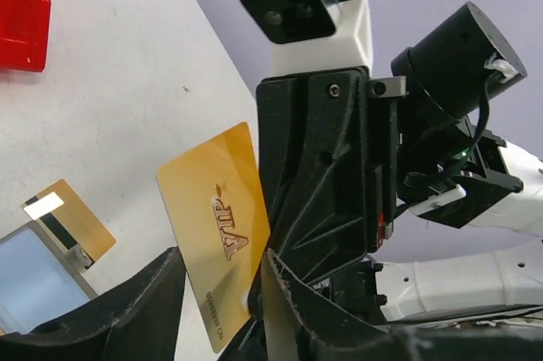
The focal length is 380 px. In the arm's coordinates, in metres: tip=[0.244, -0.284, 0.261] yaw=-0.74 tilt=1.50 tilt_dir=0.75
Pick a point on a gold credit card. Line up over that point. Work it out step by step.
Gold credit card: pixel (211, 186)
Where the gripper would land: (215, 260)
Error right in the image ~ -0.015 m
Error up in the image ~ 0.023 m
Image right, in the arm's axes = (cos(yaw), sin(yaw)) = (cos(-0.74), sin(-0.74)) = (0.738, -0.674)
Image up, in the arm's axes = (-sin(yaw), cos(yaw)) = (0.674, 0.738)
Move = error right * image right + error up * image up = -0.015 * (0.738, -0.674) + 0.023 * (0.674, 0.738) = (0.004, 0.027) m
New position = tip + move = (0.244, -0.284) + (0.004, 0.027) = (0.248, -0.257) m
Length of the move = sqrt(0.004**2 + 0.027**2) = 0.027 m
Lined up to begin with (within 0.02 m)? 0.027 >= 0.02, so no
